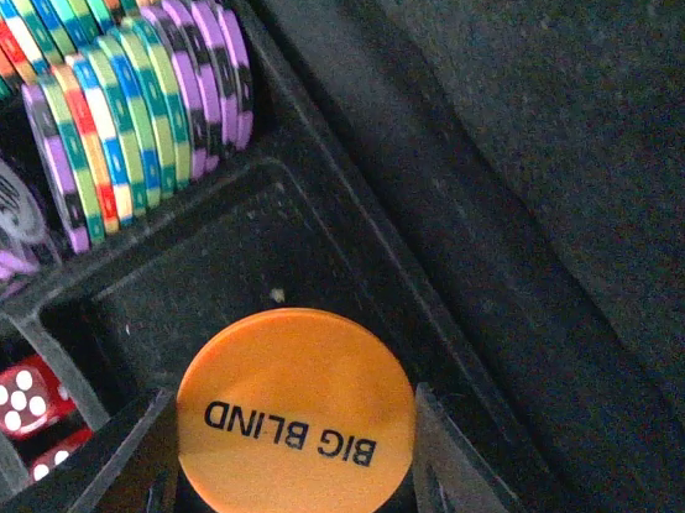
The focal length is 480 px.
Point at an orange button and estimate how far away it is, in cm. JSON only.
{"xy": [296, 401], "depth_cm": 9.1}
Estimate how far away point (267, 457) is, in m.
0.092
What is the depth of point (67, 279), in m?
0.113
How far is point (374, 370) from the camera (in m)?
0.091
